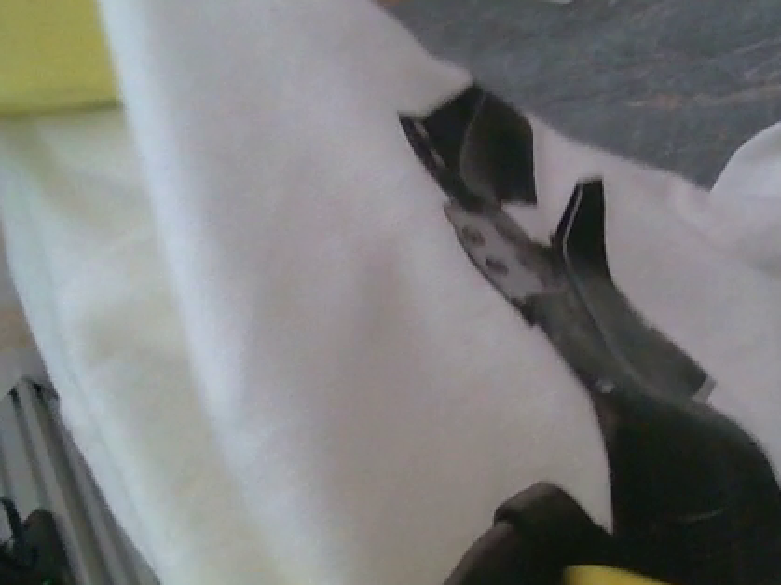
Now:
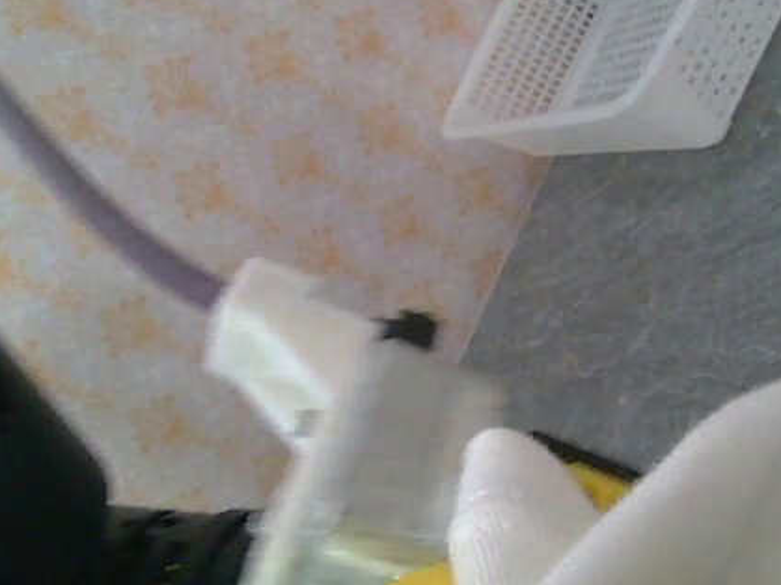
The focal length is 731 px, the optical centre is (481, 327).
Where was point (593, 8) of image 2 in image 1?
out of view
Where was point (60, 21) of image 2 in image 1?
out of view
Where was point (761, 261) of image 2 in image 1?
[567, 119]
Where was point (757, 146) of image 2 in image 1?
[602, 11]
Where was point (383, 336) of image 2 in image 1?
moved
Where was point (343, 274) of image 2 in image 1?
hidden
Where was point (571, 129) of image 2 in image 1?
out of view
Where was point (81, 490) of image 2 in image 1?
moved
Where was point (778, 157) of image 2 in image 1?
[616, 25]
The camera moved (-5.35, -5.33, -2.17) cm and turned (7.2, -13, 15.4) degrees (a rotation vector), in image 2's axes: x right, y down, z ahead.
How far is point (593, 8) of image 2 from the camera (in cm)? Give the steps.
Match in image 1: out of view, so can't triangulate
Depth by eye ~ 78.0 cm
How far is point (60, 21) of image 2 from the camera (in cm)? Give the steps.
Match in image 1: out of view, so can't triangulate
Depth by eye ~ 60.7 cm
